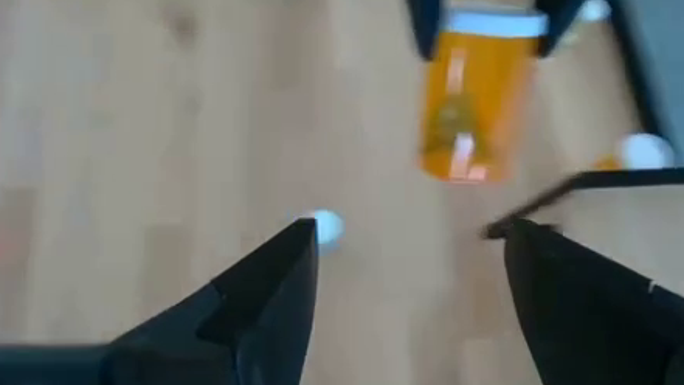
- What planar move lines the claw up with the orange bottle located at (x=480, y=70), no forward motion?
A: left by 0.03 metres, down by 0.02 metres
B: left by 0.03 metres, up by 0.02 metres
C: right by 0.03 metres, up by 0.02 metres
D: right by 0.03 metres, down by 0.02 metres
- C
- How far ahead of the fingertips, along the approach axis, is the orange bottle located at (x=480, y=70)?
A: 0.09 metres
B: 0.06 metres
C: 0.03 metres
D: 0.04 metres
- A
